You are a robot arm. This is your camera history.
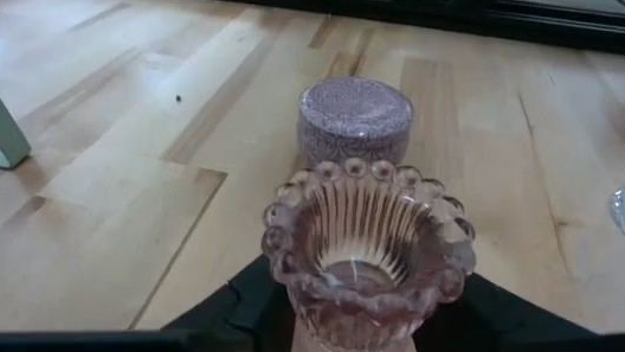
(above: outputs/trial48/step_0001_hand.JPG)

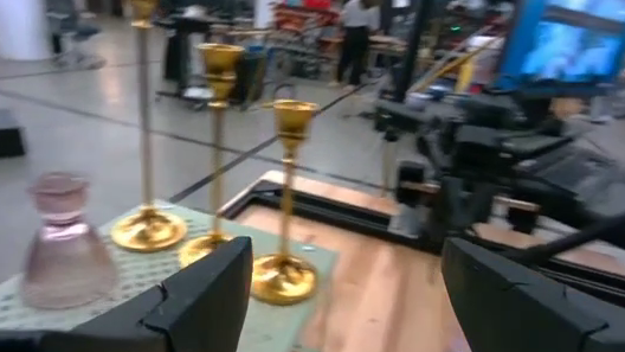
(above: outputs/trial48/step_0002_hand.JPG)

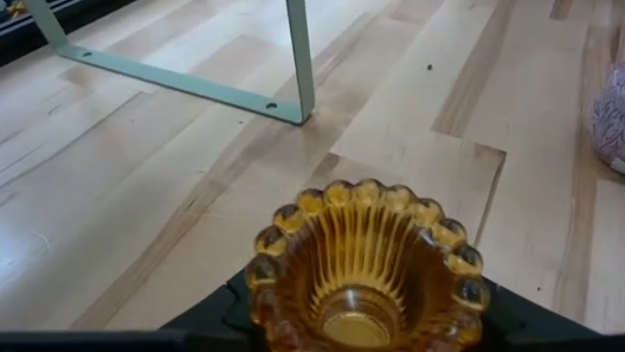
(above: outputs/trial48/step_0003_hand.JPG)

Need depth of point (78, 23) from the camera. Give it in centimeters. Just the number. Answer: 33.8
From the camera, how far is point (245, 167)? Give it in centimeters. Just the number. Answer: 20.7
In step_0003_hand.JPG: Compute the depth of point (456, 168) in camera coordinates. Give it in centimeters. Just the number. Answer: 20.0
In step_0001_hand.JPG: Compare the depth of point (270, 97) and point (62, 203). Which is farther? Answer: point (270, 97)
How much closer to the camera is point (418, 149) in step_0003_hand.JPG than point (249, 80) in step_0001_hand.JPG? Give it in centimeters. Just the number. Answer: 8.8
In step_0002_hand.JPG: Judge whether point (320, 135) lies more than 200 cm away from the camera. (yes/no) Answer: Yes.
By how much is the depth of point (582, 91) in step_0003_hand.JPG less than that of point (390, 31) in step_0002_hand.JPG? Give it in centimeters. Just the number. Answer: 449.1
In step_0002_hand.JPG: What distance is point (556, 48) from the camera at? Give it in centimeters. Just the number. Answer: 95.7
